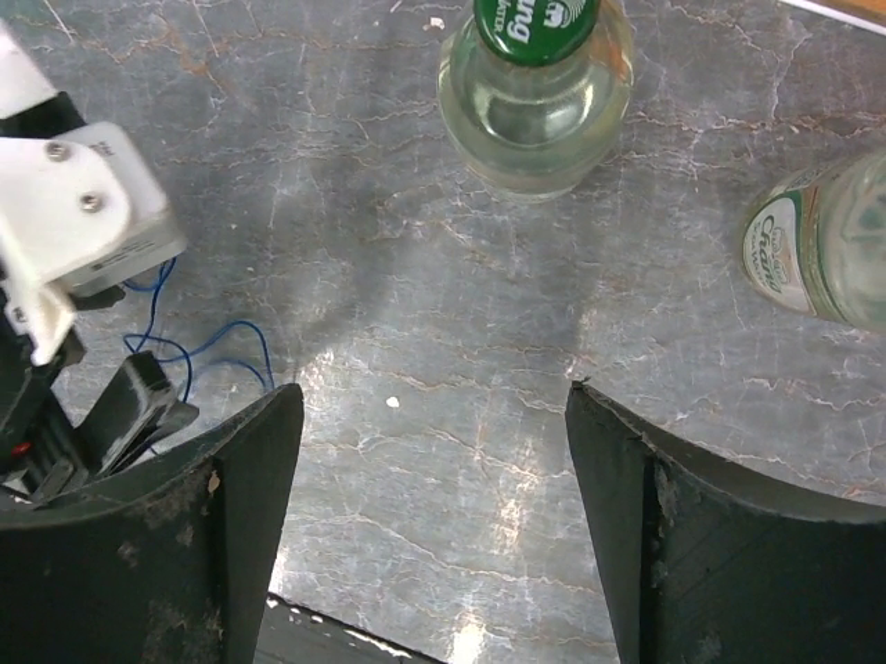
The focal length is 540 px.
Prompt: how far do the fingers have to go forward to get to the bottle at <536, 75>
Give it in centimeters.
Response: About 4.2 cm

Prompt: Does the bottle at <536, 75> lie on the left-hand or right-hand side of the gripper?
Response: Right

